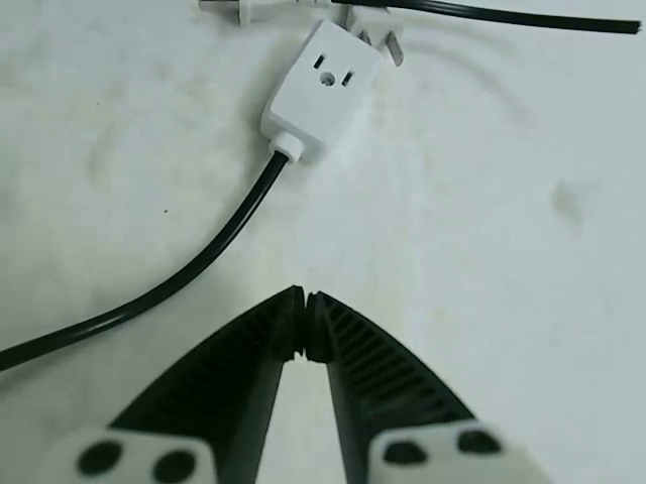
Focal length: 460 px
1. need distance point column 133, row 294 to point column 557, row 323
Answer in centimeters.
16.1
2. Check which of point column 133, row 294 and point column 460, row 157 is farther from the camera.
point column 460, row 157
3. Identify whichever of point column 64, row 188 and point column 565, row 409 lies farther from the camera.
point column 565, row 409
